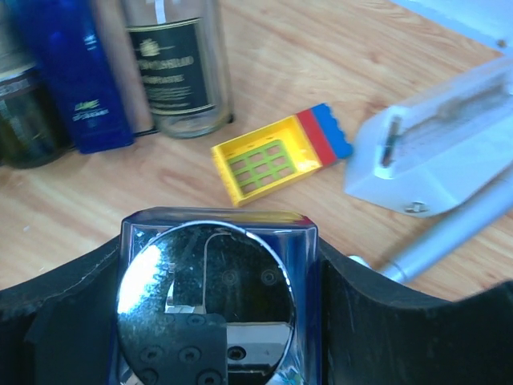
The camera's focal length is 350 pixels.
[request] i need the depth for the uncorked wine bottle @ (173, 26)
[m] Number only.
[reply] 0.282
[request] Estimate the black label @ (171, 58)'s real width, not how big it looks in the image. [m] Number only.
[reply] 0.061
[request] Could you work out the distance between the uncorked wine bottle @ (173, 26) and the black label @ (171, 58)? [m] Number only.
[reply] 0.025
